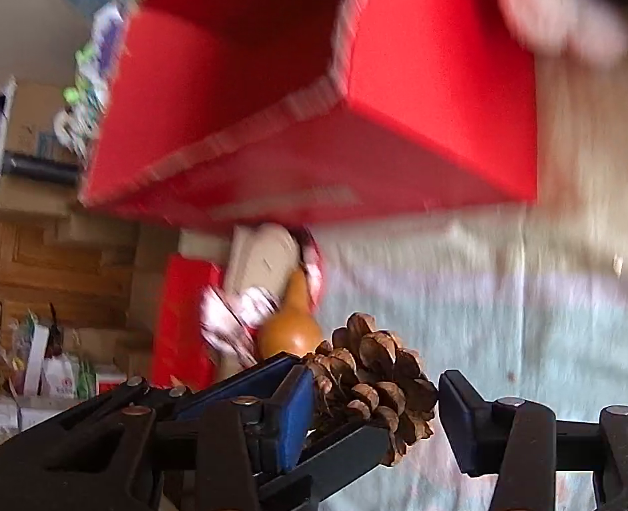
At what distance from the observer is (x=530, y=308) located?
0.210 m

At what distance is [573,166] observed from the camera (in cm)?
19.7

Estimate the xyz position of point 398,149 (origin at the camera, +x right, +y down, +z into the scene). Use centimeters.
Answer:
(2.9, -3.7, 17.0)

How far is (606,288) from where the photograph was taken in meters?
0.180

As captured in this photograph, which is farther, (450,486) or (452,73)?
(450,486)

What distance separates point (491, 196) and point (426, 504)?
16.3 centimetres

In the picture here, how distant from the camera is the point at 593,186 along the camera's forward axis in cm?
18.9

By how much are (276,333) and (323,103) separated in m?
0.176

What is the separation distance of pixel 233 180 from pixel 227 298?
0.333ft

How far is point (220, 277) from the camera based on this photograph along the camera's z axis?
346 millimetres

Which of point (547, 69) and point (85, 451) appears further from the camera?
point (547, 69)

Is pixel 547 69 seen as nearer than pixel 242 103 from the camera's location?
Yes

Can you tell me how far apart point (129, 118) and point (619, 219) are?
1.173 ft

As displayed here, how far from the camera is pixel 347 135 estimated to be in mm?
161

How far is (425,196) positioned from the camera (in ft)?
0.730

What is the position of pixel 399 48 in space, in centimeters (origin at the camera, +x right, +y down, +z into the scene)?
(2.7, -6.8, 15.1)

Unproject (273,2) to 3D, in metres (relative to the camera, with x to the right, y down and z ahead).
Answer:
(-0.037, -0.198, 0.353)

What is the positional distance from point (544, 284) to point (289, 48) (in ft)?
0.987

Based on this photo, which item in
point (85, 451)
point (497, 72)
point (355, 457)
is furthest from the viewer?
point (497, 72)

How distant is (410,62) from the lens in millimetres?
154

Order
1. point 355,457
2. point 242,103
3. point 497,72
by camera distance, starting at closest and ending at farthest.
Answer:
point 355,457 → point 497,72 → point 242,103

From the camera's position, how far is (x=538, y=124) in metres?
0.210

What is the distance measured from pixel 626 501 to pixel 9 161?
1.173 meters
